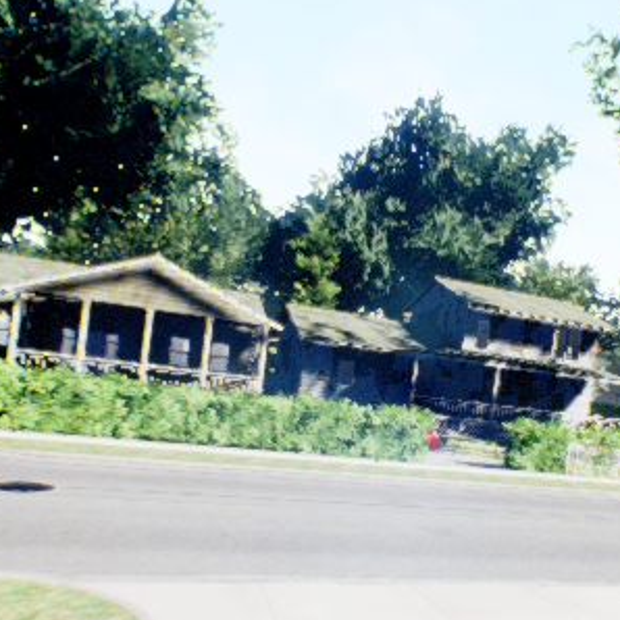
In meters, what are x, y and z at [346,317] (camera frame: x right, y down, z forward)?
(2.63, 0.63, 44.38)

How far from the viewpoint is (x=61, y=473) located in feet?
48.9

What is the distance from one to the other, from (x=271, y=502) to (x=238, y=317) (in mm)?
18055

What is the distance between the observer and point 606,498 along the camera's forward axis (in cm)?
1916

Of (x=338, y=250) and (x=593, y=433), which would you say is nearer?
(x=593, y=433)

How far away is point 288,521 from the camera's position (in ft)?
40.1

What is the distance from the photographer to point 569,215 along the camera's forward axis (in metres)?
56.9

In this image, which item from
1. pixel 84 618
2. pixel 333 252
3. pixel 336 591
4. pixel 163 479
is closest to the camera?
pixel 84 618

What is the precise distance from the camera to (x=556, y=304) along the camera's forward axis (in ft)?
154

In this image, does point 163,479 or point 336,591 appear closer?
point 336,591

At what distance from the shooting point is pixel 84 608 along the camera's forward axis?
7166 mm

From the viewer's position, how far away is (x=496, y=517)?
1447 centimetres

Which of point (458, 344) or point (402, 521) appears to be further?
point (458, 344)

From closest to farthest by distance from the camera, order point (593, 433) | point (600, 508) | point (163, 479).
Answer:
point (163, 479), point (600, 508), point (593, 433)

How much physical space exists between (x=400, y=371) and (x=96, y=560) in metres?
32.7

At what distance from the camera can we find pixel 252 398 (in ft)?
69.6

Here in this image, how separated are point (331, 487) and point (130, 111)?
50515 millimetres

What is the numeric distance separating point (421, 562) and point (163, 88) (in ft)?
180

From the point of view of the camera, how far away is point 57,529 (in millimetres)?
10413

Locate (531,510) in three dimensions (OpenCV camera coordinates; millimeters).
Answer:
(5596, 5071, 15697)

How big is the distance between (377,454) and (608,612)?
14009mm

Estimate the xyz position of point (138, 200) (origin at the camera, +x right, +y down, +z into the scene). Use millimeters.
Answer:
(-16678, -10575, 73135)

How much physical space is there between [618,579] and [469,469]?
1187 cm
